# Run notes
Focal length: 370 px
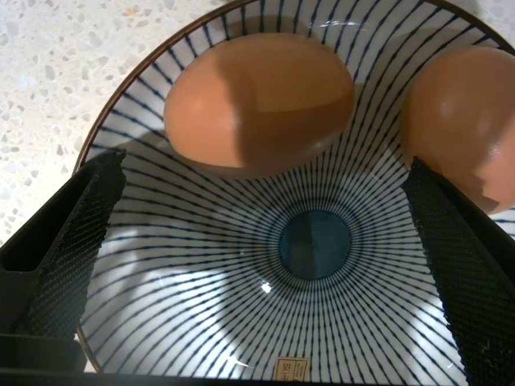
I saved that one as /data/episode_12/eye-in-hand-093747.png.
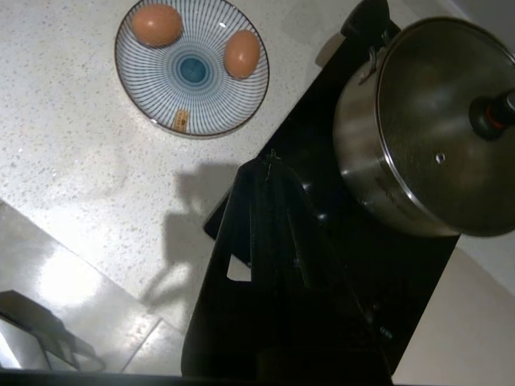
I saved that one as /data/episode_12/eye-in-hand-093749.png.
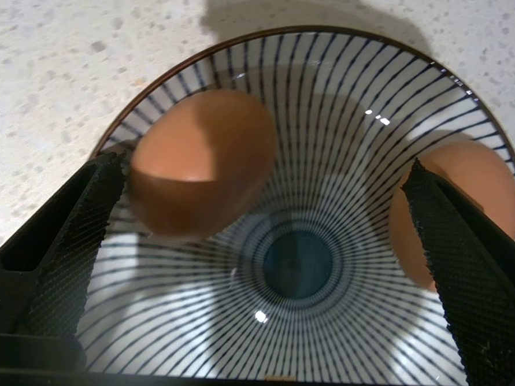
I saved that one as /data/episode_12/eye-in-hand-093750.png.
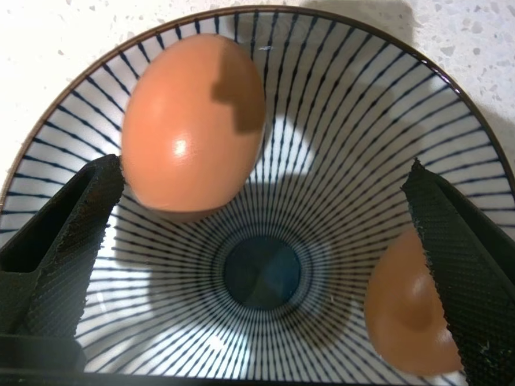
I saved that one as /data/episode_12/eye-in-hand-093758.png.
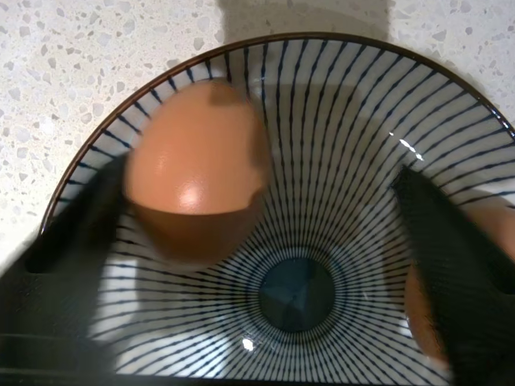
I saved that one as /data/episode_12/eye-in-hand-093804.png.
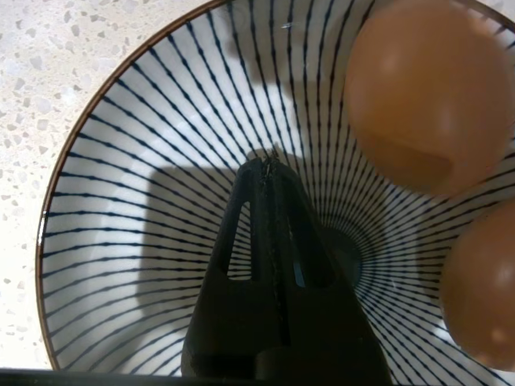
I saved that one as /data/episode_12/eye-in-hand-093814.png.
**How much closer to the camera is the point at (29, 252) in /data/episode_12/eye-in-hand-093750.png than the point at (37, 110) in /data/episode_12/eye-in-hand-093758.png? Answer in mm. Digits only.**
60

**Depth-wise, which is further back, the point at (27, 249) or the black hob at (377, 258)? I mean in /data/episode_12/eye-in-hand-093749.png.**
point at (27, 249)

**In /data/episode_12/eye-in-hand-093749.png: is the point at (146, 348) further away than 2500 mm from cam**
nope

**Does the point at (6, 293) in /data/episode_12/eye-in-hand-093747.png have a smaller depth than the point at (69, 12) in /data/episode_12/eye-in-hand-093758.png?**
yep

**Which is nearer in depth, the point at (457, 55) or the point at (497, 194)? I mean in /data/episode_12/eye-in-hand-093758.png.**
point at (497, 194)

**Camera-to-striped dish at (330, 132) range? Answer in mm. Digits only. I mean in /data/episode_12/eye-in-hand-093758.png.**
149

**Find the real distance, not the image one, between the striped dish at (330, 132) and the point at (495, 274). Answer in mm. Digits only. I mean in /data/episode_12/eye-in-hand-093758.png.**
82

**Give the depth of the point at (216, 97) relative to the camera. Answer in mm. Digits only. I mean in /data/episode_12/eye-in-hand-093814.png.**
125

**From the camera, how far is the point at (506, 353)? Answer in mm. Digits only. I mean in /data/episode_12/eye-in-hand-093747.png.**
76

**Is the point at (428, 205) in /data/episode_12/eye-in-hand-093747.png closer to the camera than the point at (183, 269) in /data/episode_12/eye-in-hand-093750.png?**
yep

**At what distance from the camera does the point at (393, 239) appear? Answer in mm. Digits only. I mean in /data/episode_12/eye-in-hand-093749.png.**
475

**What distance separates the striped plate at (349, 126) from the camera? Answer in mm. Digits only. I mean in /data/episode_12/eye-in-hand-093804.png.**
146

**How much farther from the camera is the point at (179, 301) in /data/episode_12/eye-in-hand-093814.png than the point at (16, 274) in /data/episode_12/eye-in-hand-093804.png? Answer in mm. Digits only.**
66

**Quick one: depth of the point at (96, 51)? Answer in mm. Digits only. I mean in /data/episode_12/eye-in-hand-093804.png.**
135

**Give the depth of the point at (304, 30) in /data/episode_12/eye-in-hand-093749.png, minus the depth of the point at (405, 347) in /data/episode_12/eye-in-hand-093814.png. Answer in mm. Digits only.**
347

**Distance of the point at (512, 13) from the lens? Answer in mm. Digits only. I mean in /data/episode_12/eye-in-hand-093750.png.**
174

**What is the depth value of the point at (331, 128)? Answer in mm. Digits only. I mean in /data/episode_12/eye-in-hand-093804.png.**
146

